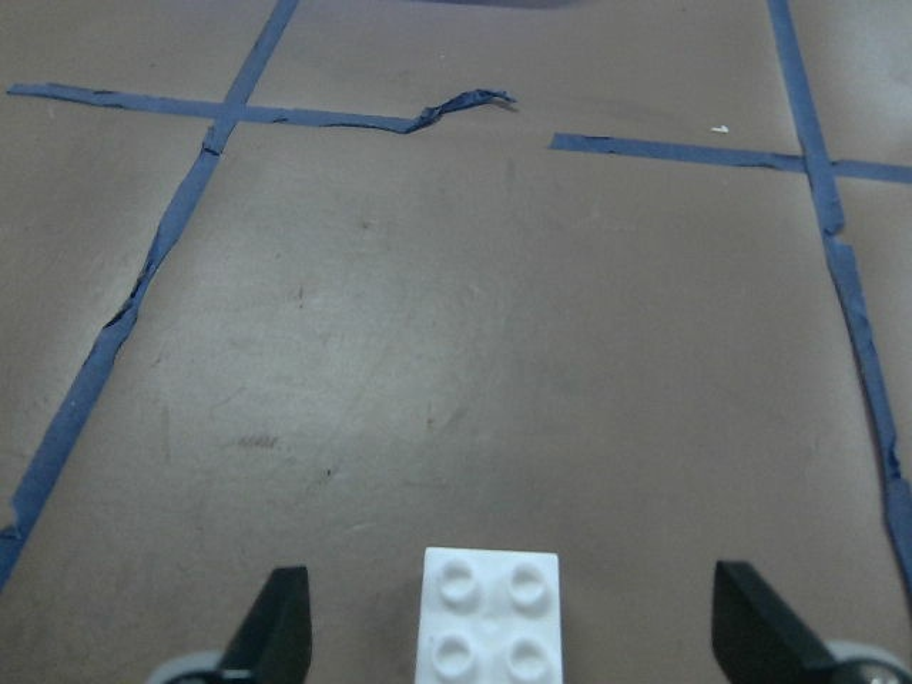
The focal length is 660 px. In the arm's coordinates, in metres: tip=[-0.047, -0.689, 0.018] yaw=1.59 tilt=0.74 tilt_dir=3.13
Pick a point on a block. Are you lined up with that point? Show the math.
Block: at (489, 636)
Spot straight below the gripper: (507, 580)
Gap right in the picture ~ -0.005 m
Gap up in the picture ~ -0.015 m
Picture right, in the arm's axes = (cos(yaw), sin(yaw)) = (cos(1.59), sin(1.59)) = (-0.019, 1.000)
Picture up, in the arm's axes = (-sin(yaw), cos(yaw)) = (-1.000, -0.019)
Move = gap right * picture right + gap up * picture up = -0.005 * (-0.019, 1.000) + (-0.015) * (-1.000, -0.019) = (0.015, -0.005) m
Goal = tip + move = (-0.047, -0.689) + (0.015, -0.005) = (-0.032, -0.694) m
Length of the move = sqrt(0.015**2 + (-0.005)**2) = 0.016 m
Lined up (within 0.02 m)? 0.016 < 0.02, so yes
